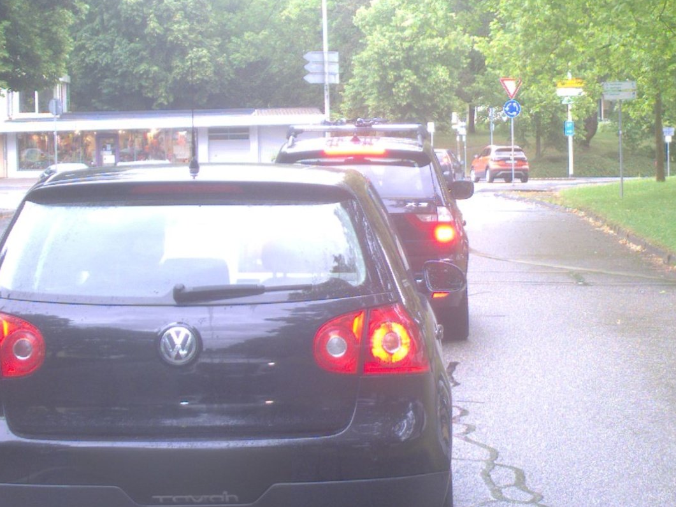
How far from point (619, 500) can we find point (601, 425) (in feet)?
8.36

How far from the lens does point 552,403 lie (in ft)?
43.9

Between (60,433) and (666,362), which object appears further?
(666,362)

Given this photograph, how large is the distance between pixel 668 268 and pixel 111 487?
22.0m

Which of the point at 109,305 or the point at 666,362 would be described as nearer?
the point at 109,305

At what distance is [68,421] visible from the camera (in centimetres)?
659

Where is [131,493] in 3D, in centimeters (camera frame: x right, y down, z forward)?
(-62, 71, 657)

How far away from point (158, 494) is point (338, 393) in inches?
24.2

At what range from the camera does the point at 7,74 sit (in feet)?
198

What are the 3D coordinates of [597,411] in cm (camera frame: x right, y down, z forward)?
(155, 94, 1300)

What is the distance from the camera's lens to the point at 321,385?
21.8 feet

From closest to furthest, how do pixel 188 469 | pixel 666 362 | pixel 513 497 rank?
pixel 188 469
pixel 513 497
pixel 666 362

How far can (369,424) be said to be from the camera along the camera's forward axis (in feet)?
21.7

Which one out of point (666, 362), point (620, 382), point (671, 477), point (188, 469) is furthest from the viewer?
point (666, 362)

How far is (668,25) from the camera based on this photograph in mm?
54385

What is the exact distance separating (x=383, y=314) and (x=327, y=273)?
545 millimetres

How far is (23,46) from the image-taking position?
6249 cm

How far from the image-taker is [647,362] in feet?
51.2

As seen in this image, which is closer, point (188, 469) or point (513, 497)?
point (188, 469)

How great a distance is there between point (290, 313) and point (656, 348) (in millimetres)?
10519

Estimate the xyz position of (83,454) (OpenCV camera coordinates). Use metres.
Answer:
(-0.76, 0.60, 6.58)

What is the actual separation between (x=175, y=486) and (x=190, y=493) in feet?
0.18

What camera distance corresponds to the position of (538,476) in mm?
10319
